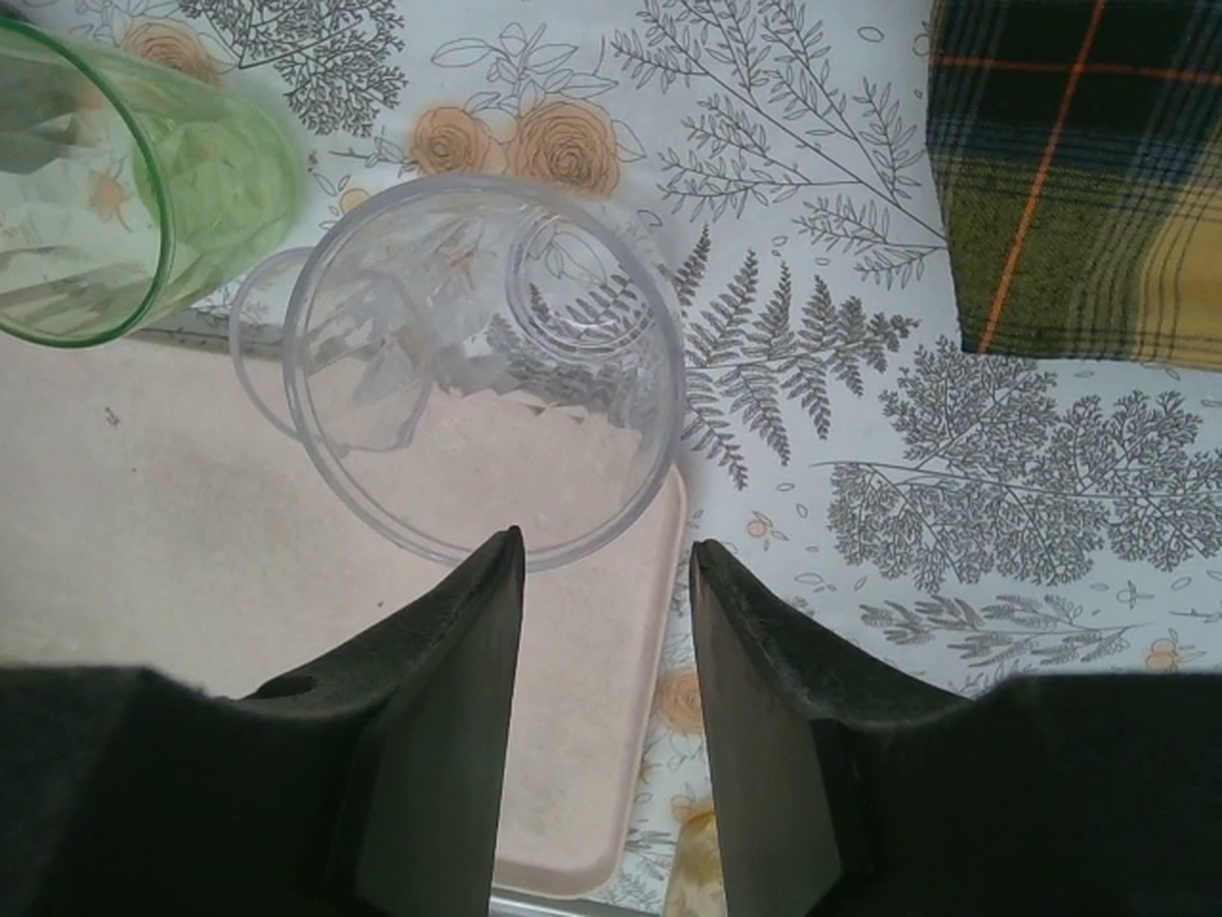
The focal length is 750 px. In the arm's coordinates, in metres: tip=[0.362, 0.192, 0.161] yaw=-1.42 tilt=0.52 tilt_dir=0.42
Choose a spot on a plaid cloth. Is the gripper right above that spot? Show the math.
Plaid cloth: pixel (1075, 109)
Where the gripper would land: (670, 368)
Offset right in the image ≈ 0.110 m
Offset up in the image ≈ 0.086 m
Image right, in the arm's axes = (cos(yaw), sin(yaw)) = (cos(-1.42), sin(-1.42)) = (0.150, -0.989)
Image up, in the arm's axes = (-sin(yaw), cos(yaw)) = (0.989, 0.150)
Move = offset right * image right + offset up * image up = 0.110 * (0.150, -0.989) + 0.086 * (0.989, 0.150) = (0.102, -0.096) m
Target = tip + move = (0.362, 0.192) + (0.102, -0.096) = (0.464, 0.096) m
Length of the move = sqrt(0.102^2 + (-0.096)^2) = 0.140 m
Lined up (within 0.02 m)? 0.140 >= 0.02, so no
